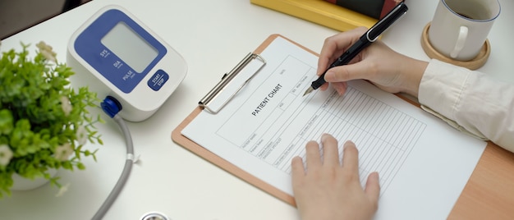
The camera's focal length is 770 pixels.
the clipboard located at (217, 158) - width	180 mm
the white blood pressure monitor located at (125, 62) width (real)	113 mm
the rolled-up sleeve cuff located at (444, 92) longest dimension	101 mm
the metal clip on clipboard located at (227, 81) tip-to-tip length	109 mm
